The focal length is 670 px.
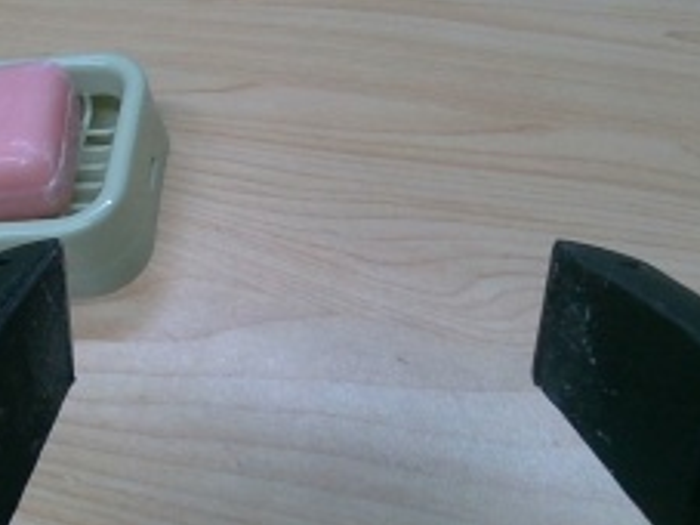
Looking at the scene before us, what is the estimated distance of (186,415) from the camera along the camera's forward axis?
192mm

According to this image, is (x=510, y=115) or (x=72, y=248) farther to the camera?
(x=510, y=115)

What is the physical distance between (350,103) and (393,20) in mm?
55

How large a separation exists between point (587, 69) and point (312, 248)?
13.5 cm

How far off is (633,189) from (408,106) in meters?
0.084

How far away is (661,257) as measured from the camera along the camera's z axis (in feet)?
0.742

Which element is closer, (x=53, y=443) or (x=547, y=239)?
(x=53, y=443)

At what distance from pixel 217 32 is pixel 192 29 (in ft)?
0.039

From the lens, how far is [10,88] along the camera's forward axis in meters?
0.206

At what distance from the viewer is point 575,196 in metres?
0.240

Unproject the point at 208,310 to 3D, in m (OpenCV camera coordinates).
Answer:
(-0.046, 0.015, 0.211)

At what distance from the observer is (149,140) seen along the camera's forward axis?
0.739 feet

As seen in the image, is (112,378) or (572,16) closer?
(112,378)

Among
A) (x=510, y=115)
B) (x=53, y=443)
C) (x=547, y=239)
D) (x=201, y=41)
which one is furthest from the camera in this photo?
(x=201, y=41)

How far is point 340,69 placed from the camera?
0.909 feet

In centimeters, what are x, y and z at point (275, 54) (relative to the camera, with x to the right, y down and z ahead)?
(-3.2, -8.9, 28.3)

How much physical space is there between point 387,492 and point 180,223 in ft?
0.371

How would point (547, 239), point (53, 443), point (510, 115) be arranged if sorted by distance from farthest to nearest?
1. point (510, 115)
2. point (547, 239)
3. point (53, 443)

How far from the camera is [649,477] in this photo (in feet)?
0.276

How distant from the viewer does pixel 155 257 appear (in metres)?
0.223

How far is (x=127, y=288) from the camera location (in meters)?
0.215

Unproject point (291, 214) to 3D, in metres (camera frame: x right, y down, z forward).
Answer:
(-0.021, -0.017, 0.234)

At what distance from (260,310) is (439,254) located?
0.061 meters
